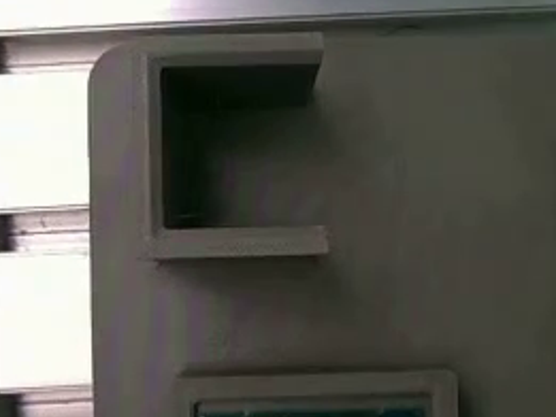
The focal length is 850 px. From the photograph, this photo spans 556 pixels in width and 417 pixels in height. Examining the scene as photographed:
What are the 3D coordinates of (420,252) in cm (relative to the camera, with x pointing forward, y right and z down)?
(18.4, 3.1, 1.0)

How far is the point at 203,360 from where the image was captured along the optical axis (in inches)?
7.12

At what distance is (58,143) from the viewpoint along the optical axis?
18.9cm

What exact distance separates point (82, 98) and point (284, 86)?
2.00 inches

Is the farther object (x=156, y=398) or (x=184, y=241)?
(x=156, y=398)

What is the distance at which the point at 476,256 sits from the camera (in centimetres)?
18.4

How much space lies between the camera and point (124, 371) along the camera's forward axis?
180 millimetres

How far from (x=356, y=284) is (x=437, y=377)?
0.087 ft

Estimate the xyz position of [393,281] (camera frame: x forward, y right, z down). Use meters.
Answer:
(0.183, 0.025, 0.016)

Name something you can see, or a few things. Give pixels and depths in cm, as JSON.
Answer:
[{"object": "holder block", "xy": [439, 413], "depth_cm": 16.8}]

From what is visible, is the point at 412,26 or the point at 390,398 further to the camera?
the point at 412,26

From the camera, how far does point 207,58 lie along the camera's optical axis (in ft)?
0.479

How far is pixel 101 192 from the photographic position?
184 millimetres

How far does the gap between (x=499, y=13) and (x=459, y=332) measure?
0.240 feet

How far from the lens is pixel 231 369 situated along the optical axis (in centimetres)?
18.1

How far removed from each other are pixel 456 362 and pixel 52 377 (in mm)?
89

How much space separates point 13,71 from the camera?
0.192m

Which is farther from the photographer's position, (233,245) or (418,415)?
(418,415)
